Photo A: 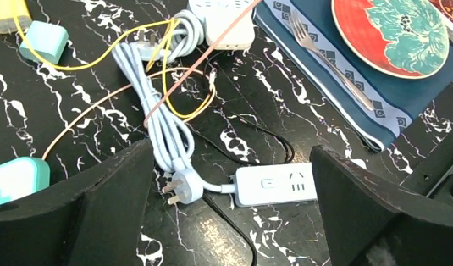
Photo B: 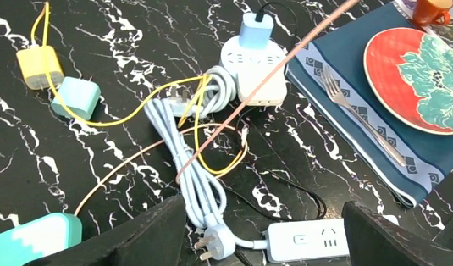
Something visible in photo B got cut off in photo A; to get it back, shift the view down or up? up
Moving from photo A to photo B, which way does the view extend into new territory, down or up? up
